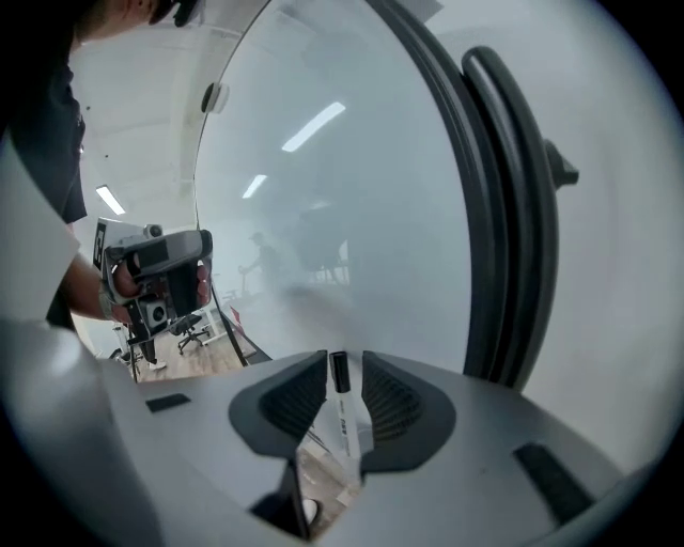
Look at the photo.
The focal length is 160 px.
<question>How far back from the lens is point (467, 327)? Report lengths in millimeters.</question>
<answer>79 mm</answer>
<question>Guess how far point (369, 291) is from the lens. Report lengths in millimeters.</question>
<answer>120 mm</answer>
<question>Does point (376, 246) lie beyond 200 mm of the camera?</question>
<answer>no</answer>
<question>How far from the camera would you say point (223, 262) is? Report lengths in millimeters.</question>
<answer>459 mm</answer>
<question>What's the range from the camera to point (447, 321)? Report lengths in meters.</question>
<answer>0.087 m</answer>
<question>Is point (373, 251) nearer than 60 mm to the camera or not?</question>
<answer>no</answer>
